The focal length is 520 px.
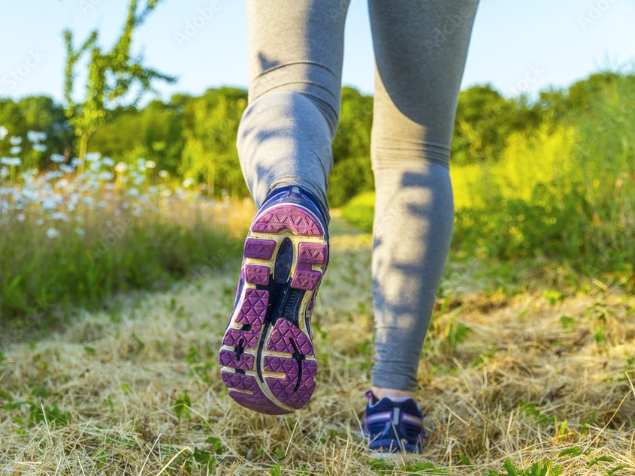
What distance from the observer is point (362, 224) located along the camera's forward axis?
11.3 m

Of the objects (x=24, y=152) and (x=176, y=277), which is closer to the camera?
(x=176, y=277)

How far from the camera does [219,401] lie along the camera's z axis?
128 cm

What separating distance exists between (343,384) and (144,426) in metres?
0.63

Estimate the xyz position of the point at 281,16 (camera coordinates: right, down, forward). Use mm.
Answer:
(-68, -415, 975)

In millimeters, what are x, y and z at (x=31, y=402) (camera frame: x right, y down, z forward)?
(-679, 391, 1204)

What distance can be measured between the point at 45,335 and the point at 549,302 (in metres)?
2.24

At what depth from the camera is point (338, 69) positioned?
104 cm

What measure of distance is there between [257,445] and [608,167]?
3.02m

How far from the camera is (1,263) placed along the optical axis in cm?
239

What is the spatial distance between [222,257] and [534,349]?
3436 millimetres

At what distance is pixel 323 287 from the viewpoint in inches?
128

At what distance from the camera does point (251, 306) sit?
0.83 m

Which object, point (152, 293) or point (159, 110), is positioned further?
point (159, 110)

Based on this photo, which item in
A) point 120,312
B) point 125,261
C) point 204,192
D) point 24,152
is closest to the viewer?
point 120,312

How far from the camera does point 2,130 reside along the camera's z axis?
268 centimetres

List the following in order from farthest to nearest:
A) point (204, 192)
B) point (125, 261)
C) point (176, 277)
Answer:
1. point (204, 192)
2. point (176, 277)
3. point (125, 261)

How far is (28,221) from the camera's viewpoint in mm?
2790

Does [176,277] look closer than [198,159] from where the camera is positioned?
Yes

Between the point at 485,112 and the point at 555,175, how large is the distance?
11823mm

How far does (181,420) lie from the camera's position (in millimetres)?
1206

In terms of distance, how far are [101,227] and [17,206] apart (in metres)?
0.96

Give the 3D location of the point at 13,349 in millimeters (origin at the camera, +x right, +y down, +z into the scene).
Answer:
(-1185, 435, 1975)
